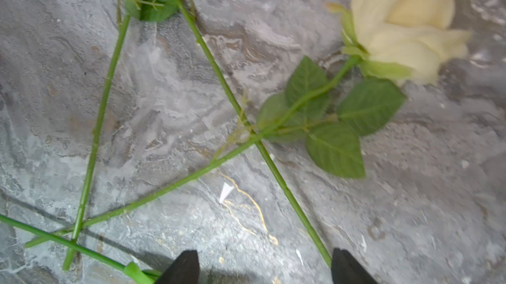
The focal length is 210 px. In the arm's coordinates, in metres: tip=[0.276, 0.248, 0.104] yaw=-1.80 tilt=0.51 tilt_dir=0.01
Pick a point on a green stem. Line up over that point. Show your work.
Green stem: at (127, 18)
Where the gripper would land: (282, 204)
Offset right in the image ≈ -0.147 m
Offset up in the image ≈ 0.162 m
Image right, in the arm's axes = (cos(yaw), sin(yaw)) = (cos(-1.80), sin(-1.80)) = (-0.227, -0.974)
Image up, in the arm's axes = (-sin(yaw), cos(yaw)) = (0.974, -0.227)
Move = offset right · image right + offset up · image up = -0.147 · (-0.227, -0.974) + 0.162 · (0.974, -0.227) = (0.191, 0.106) m
Target = tip + move = (0.276, 0.248) + (0.191, 0.106) = (0.467, 0.354) m
Distance to move = √(0.191² + 0.106²) = 0.218 m
Lined up before moving (within 0.02 m)? 0.218 ≥ 0.02, so no
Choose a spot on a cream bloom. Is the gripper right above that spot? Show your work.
Cream bloom: at (402, 2)
Where the gripper would land: (282, 204)
Offset right in the image ≈ 0.077 m
Offset up in the image ≈ 0.131 m
Image right, in the arm's axes = (cos(yaw), sin(yaw)) = (cos(-1.80), sin(-1.80)) = (-0.227, -0.974)
Image up, in the arm's axes = (-sin(yaw), cos(yaw)) = (0.974, -0.227)
Move = offset right · image right + offset up · image up = 0.077 · (-0.227, -0.974) + 0.131 · (0.974, -0.227) = (0.110, -0.105) m
Target = tip + move = (0.276, 0.248) + (0.110, -0.105) = (0.386, 0.143) m
Distance to move = √(0.110² + (-0.105)²) = 0.152 m
Lined up (within 0.02 m)? 0.152 ≥ 0.02, so no
